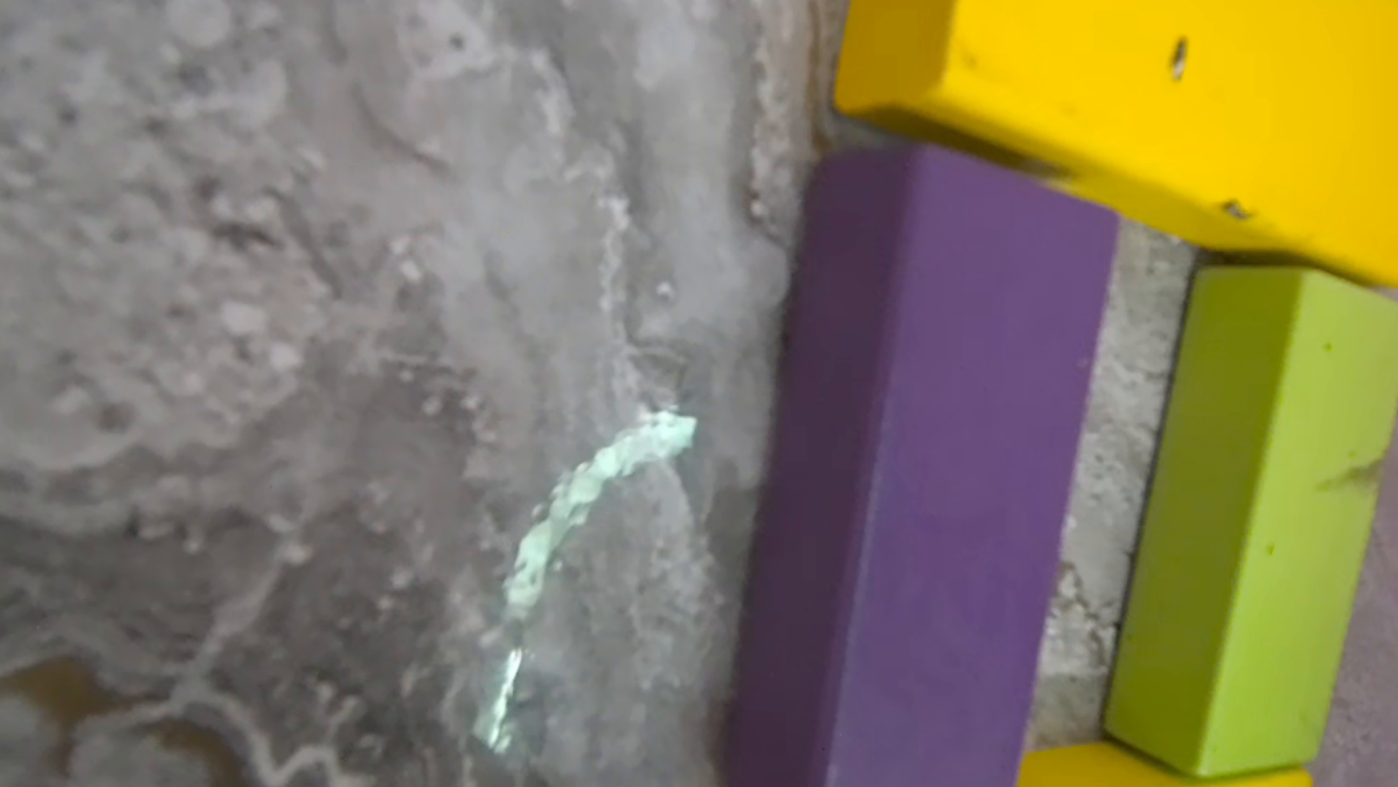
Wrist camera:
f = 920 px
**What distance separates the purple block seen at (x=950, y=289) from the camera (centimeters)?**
8.1 cm.

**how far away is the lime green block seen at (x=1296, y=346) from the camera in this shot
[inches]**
4.3 in.

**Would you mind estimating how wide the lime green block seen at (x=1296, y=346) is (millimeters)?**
31 mm.

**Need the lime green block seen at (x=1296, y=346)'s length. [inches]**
2.3 in.

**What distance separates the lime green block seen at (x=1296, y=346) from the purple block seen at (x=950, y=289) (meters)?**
0.058 m.

